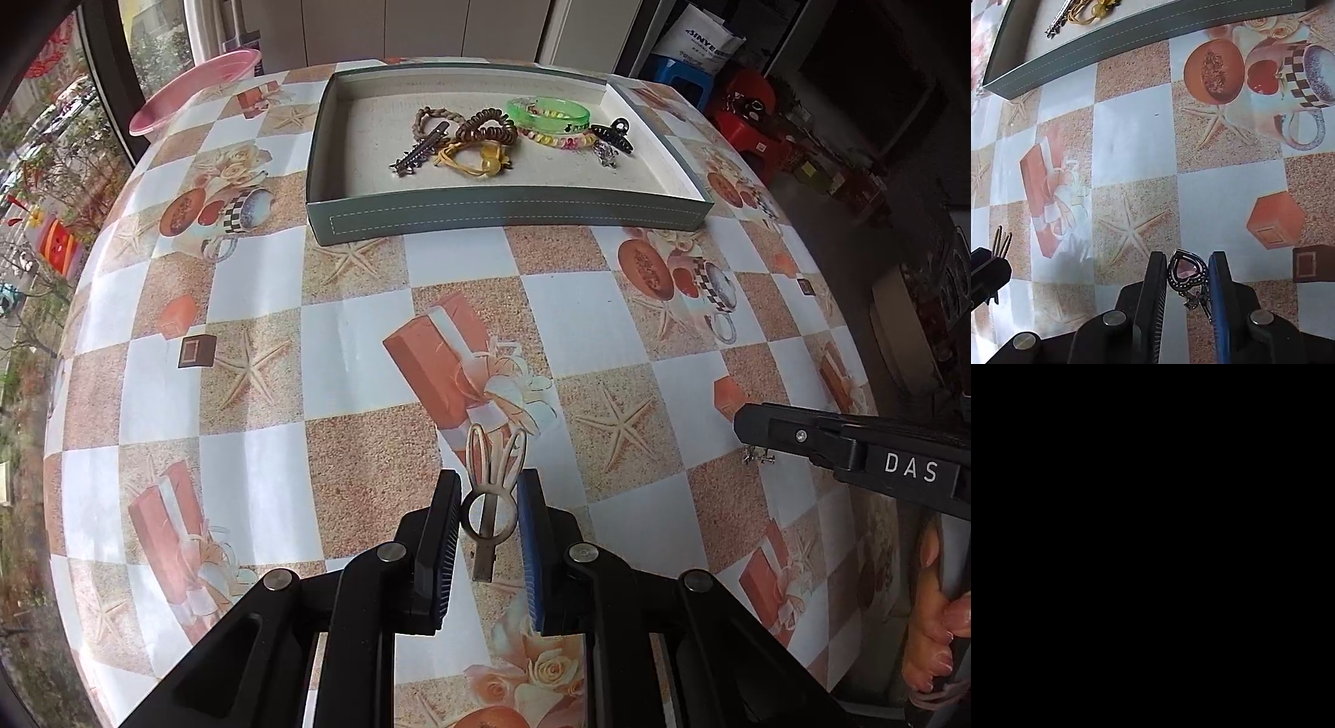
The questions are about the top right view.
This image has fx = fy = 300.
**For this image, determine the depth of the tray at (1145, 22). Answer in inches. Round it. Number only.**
7

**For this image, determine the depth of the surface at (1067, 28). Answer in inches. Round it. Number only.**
10

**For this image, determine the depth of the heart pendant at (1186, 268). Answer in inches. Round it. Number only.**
5

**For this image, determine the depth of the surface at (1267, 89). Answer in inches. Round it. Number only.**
6

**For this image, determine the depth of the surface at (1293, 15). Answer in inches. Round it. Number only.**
7

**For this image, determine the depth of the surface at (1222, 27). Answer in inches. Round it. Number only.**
7

